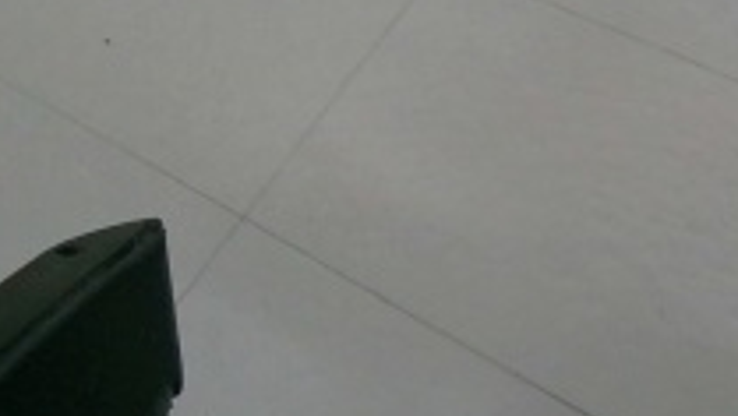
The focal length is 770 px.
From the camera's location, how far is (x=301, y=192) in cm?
19.5

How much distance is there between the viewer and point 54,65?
22.8 centimetres

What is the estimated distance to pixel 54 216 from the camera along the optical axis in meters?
0.206

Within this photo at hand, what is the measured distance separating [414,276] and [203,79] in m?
0.083

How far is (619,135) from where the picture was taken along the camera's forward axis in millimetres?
185

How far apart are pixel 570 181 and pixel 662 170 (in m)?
0.023

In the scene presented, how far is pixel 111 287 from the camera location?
0.268 ft

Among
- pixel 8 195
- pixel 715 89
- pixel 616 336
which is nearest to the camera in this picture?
pixel 616 336

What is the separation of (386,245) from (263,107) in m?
0.053

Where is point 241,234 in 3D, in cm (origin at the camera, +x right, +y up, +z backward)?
(-3.0, -0.6, -19.3)

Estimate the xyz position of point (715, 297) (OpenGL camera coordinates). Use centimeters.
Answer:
(7.8, -2.0, -16.4)

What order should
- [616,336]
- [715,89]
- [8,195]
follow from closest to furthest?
[616,336] < [715,89] < [8,195]

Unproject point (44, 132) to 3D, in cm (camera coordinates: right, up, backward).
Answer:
(-8.5, 2.0, -21.9)

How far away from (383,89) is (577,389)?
9.2 cm

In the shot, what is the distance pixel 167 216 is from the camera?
0.200 metres

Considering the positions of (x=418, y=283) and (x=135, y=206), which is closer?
(x=418, y=283)

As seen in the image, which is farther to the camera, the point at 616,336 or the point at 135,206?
the point at 135,206

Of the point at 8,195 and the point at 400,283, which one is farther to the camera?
the point at 8,195

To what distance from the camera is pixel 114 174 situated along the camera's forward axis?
20.8 cm

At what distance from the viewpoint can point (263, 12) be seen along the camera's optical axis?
22.2 cm

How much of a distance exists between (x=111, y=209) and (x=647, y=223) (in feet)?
0.435

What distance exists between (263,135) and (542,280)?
82mm

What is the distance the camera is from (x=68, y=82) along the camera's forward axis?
224mm
